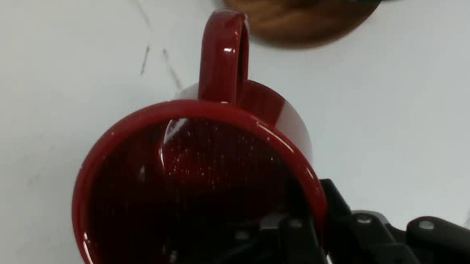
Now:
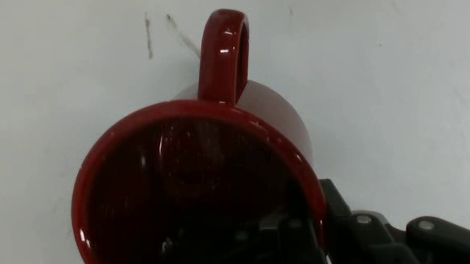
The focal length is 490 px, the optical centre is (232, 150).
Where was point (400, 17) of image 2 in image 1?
[323, 105]
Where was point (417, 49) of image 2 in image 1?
[328, 129]
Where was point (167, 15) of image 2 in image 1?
[163, 49]
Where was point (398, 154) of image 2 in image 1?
hidden
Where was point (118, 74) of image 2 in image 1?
[112, 78]
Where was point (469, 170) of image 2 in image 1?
hidden
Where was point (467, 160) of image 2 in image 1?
hidden
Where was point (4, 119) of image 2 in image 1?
[10, 82]
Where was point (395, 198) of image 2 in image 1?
hidden
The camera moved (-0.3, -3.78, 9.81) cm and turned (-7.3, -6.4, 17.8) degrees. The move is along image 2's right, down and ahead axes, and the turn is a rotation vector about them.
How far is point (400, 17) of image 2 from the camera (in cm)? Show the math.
In image 1: (323, 105)
Lens distortion: small
Without the rotation = (323, 105) rotated by (7.3, 6.4, -17.8) degrees = (354, 4)
Parallax in x = 354 - 400 = -46 px
Pixels from centre = 354 - 232 = 122 px
Depth = (focal length × move right - pixels from centre × move ahead) / parallax = (490 × (-0.3) - 122 × 9.81) / (-46) = (-147 - 1196.82) / (-46) = -1343.82 / (-46) = 29.2 cm
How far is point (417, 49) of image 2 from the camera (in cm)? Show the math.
In image 1: (328, 129)
Lens distortion: small
Without the rotation = (328, 129) rotated by (7.3, 6.4, -17.8) degrees = (366, 27)
Parallax in x = 366 - 417 = -51 px
Pixels from centre = 366 - 232 = 134 px
Depth = (focal length × move right - pixels from centre × move ahead) / parallax = (490 × (-0.3) - 134 × 9.81) / (-51) = (-147 - 1314.54) / (-51) = -1461.54 / (-51) = 28.7 cm
